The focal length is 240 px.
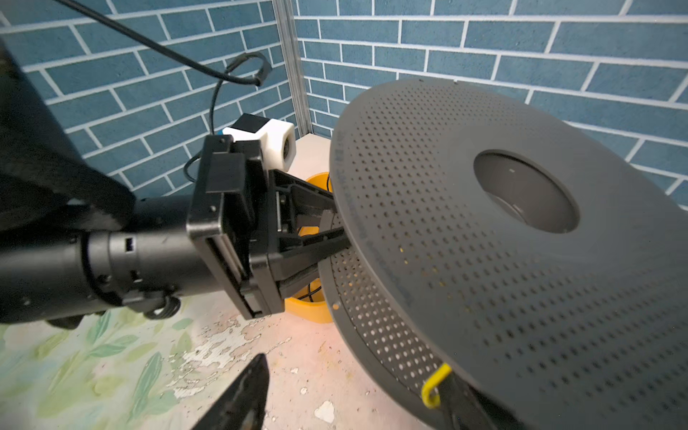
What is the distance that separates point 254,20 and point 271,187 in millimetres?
619

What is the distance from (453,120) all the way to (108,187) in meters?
0.177

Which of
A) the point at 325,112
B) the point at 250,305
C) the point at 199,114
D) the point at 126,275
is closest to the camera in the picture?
the point at 126,275

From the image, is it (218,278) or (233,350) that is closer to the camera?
(218,278)

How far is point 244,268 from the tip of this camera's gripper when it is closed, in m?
0.073

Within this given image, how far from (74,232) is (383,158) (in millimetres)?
149

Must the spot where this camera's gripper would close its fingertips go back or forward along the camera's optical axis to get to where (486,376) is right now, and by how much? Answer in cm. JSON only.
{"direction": "back", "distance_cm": 3.1}

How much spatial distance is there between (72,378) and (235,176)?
39.2cm

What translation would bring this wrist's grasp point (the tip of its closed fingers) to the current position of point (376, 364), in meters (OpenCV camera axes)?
(0.014, 0.015, 0.028)

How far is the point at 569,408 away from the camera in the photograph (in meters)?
0.063

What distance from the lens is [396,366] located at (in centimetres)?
12.2

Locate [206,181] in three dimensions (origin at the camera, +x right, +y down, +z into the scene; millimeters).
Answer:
(-65, -18, 110)

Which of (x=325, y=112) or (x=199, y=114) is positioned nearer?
(x=199, y=114)

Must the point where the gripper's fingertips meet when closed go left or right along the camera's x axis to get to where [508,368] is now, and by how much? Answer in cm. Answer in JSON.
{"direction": "right", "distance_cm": 4.4}

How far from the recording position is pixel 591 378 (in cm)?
6.9

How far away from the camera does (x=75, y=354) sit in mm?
315

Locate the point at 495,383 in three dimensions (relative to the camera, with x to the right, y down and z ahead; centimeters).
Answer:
(3.8, 3.9, 6.3)

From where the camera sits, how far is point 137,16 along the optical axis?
0.413 m

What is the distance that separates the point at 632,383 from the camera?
2.79 inches

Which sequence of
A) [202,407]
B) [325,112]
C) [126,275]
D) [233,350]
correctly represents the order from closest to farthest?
[126,275] < [202,407] < [233,350] < [325,112]

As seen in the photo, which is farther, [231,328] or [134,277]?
[231,328]

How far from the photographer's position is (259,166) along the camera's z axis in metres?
0.132

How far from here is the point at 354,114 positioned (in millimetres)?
132

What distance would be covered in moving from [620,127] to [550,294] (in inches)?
17.61

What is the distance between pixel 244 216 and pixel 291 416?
0.234 meters

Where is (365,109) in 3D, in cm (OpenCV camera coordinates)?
(0.9, -6.1, 13.7)

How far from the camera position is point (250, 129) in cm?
19.1
